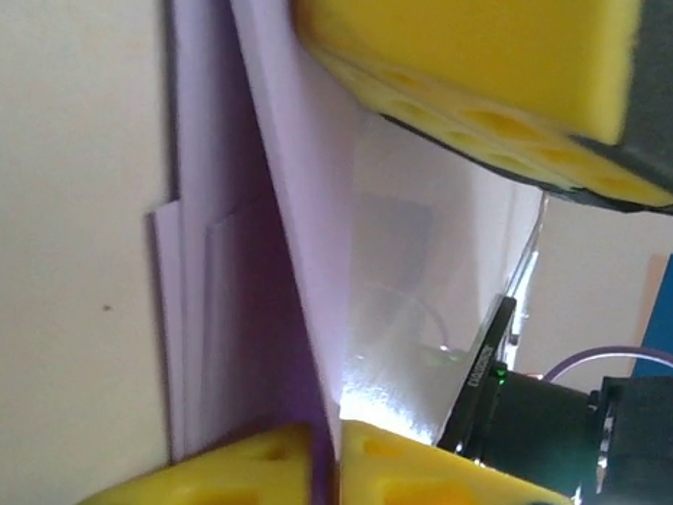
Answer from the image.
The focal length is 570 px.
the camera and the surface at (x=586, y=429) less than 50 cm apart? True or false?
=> true
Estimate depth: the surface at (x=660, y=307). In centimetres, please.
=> about 60.4 cm
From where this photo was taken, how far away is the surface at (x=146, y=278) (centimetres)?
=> about 6.5 cm
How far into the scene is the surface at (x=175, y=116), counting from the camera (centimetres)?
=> about 6.3 cm
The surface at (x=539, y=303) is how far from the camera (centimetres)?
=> about 66.5 cm
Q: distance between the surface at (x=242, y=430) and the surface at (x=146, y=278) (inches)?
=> about 1.5 in
